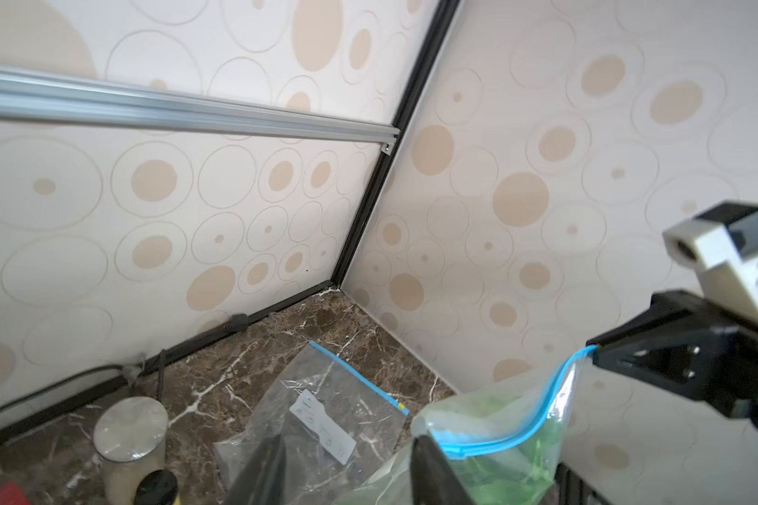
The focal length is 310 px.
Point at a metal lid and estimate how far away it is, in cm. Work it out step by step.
Position in the image: (132, 424)
Edges: (115, 404), (146, 454)
Size in the image = sqrt((146 - 115)^2 + (454 - 404)^2) = 59 px
Real size ≈ 6.8 cm
Depth = focal length * real size / size in the image = 310 * 6.8 / 59 = 35.7 cm
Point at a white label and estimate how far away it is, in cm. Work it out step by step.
Position in the image: (307, 409)
Edges: (297, 398), (350, 455)
Size in the image = sqrt((350 - 297)^2 + (455 - 398)^2) = 78 px
Real size ≈ 13.6 cm
Depth = focal length * real size / size in the image = 310 * 13.6 / 78 = 54.1 cm
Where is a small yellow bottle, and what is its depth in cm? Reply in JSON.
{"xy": [157, 499], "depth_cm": 34.1}
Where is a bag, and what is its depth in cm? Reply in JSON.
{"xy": [338, 420], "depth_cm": 61.2}
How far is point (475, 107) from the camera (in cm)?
66.6
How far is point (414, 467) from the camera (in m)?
0.088
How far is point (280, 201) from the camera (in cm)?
62.8
